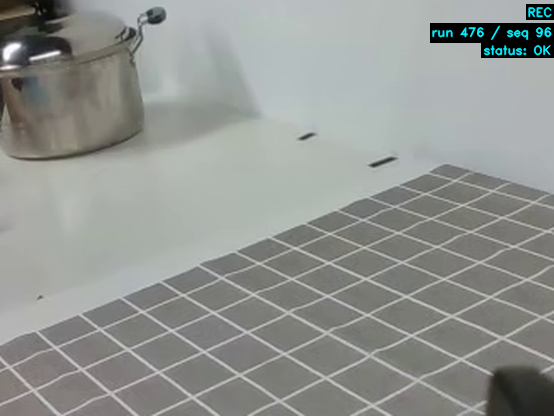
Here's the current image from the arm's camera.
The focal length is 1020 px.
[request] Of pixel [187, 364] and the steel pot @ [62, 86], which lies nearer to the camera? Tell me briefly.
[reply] Pixel [187, 364], by the look of it.
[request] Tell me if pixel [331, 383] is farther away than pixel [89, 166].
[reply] No
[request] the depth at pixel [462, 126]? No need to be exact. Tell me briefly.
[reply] Somewhere near 42 inches.
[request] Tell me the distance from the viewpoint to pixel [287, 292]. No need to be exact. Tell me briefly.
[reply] The camera is 33 inches from pixel [287, 292].
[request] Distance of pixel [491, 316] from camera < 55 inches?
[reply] Yes
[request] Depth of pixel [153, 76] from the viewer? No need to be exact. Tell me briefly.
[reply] Close to 65 inches.
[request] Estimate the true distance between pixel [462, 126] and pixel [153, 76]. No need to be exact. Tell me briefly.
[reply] Approximately 28 inches.
